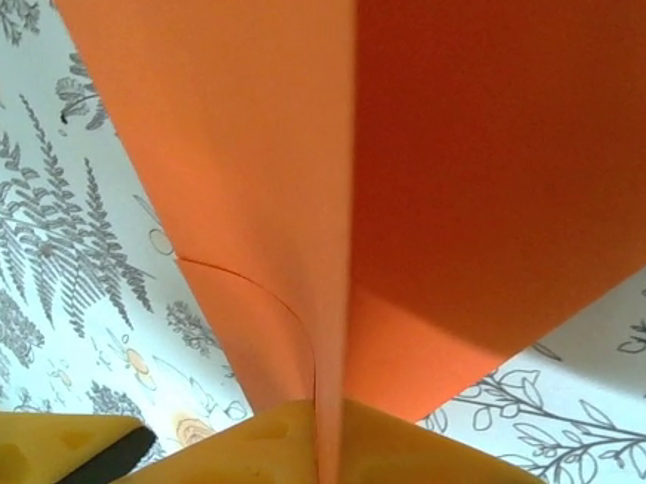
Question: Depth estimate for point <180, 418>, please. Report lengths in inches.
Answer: 7.9 in

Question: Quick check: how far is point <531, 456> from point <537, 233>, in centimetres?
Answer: 5.0 cm

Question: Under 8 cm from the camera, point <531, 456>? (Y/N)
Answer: N

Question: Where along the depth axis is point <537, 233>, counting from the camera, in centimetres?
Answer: 8.2 cm

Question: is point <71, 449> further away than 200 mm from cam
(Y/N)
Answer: N

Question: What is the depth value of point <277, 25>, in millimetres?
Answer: 91 mm

